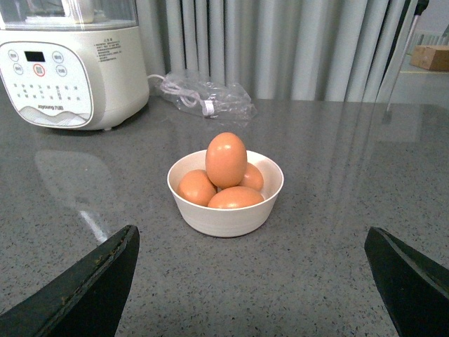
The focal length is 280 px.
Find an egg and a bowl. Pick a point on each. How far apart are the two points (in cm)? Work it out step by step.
Egg: at (226, 158), depth ≈ 26.3 cm
Bowl: at (234, 222), depth ≈ 24.9 cm
Difference across the image ≈ 5.9 cm
Depth difference = 26.3 - 24.9 = 1.4 cm
Distance = √(difference across the image² + depth difference²) = √(5.9² + 1.4²) = 6.1 cm
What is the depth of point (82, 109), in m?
0.435
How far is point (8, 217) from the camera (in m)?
0.296
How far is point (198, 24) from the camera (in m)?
0.606
